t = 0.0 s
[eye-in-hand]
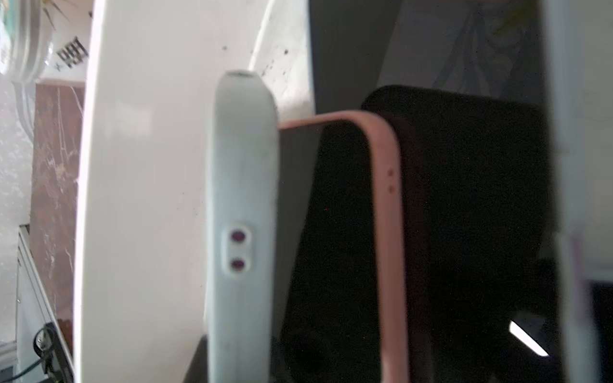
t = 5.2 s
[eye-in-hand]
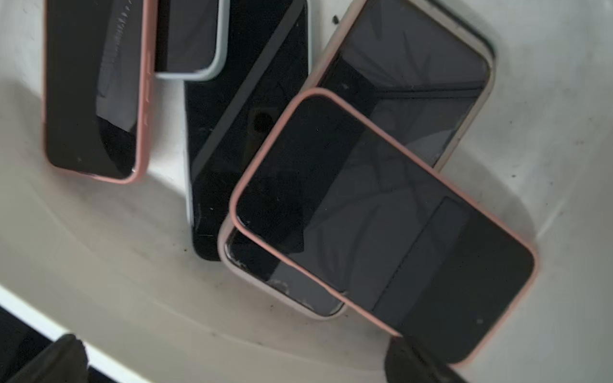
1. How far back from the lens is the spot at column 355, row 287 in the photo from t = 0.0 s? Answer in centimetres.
11.1 centimeters.
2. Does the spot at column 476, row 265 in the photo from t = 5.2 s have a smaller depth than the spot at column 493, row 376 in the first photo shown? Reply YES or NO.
NO.
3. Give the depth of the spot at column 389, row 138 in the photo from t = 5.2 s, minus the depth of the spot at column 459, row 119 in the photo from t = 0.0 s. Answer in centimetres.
6.8 centimeters.
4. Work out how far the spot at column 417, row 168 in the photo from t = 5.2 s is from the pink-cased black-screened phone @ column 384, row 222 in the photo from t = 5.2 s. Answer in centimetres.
2.8 centimeters.
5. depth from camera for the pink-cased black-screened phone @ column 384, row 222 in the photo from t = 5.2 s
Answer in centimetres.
17.0 centimeters.
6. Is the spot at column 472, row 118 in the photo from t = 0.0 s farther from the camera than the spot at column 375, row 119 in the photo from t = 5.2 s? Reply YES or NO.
NO.
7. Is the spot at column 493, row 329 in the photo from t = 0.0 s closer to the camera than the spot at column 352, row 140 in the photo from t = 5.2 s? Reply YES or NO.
YES.
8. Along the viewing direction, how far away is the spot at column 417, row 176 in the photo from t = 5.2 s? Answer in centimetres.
16.9 centimeters.
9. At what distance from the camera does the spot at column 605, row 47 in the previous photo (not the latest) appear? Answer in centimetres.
9.4 centimeters.
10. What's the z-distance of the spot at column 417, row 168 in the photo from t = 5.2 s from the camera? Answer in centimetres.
16.8 centimeters.
